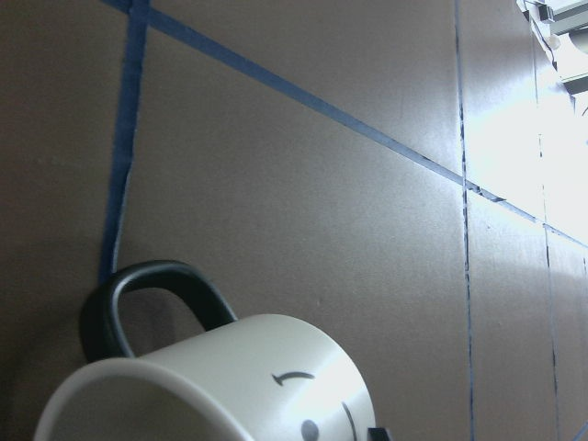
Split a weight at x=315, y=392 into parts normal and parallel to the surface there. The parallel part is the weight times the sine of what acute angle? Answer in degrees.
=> 35
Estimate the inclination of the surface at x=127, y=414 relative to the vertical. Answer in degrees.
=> 56
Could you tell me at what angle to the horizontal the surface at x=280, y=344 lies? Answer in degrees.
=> 57
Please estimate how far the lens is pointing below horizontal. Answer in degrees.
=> 42
